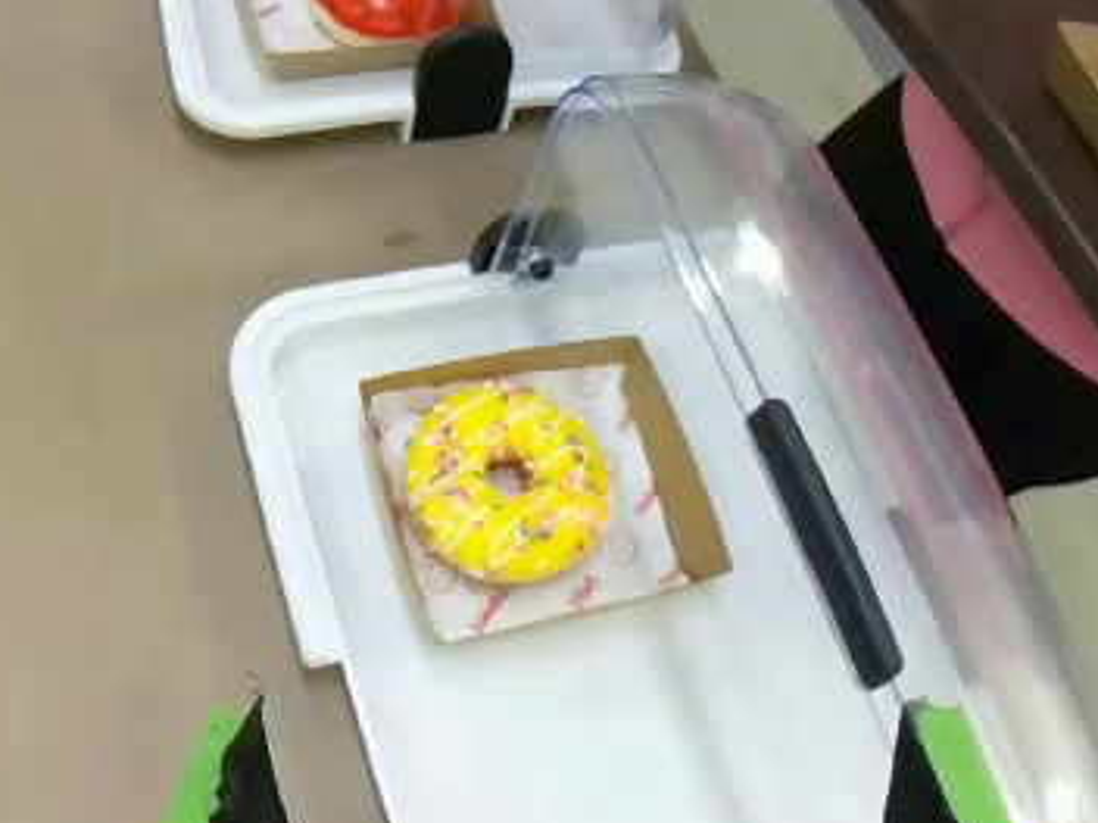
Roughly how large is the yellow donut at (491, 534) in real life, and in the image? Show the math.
Actual size ~ 9.0 cm
Opposite edges: (407, 481), (606, 481)
Apparent size = 606 - 407 = 199 px
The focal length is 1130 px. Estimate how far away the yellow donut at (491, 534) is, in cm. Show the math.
Depth = focal length * actual size / apparent size = 1130 * 9.0 / 199 = 51.1 cm
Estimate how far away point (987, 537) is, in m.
0.380
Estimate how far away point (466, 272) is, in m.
0.551
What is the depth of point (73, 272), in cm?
53.2
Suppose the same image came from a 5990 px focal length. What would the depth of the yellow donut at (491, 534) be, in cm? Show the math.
Depth = focal length * actual size / apparent size = 5990 * 9.0 / 199 = 270.9 cm
